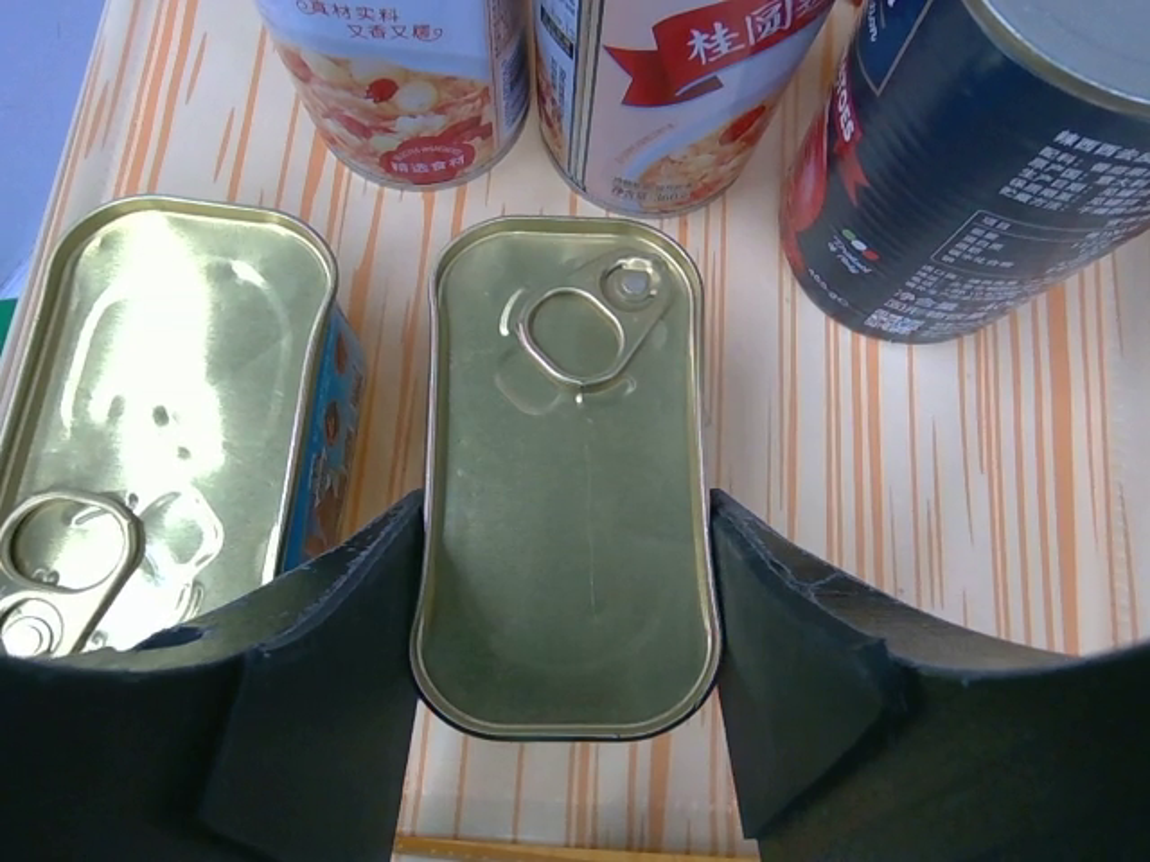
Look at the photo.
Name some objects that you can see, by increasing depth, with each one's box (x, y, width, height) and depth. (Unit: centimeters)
- dark blue can: [782, 0, 368, 343]; 11.6 cm
- white and red can: [534, 0, 298, 216]; 15.2 cm
- white and red can: [257, 0, 273, 189]; 15.9 cm

